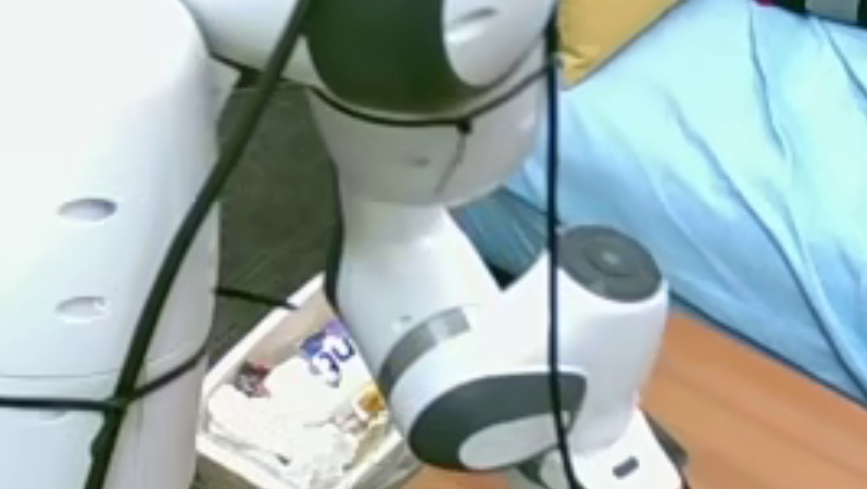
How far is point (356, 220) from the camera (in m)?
0.739
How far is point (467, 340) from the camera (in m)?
0.741
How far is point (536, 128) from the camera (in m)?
0.572
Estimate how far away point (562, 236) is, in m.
0.765
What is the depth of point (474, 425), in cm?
73.1
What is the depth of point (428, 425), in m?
0.737
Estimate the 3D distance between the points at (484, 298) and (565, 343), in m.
0.061
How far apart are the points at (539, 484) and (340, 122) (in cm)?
39.6
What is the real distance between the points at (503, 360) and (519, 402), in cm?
2.6
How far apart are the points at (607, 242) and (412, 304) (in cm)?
12.3
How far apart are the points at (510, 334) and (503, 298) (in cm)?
2.5
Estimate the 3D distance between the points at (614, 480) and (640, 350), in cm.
9.8
